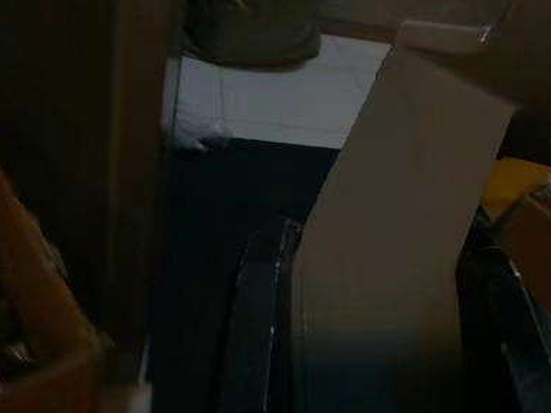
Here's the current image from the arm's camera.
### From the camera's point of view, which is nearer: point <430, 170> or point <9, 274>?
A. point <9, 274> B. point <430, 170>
B

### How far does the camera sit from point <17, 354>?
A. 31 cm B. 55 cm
B

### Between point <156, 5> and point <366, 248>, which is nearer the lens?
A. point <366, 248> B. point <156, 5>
A

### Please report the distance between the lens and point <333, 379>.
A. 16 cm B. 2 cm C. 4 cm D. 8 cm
D

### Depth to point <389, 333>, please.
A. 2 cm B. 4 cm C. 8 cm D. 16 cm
C

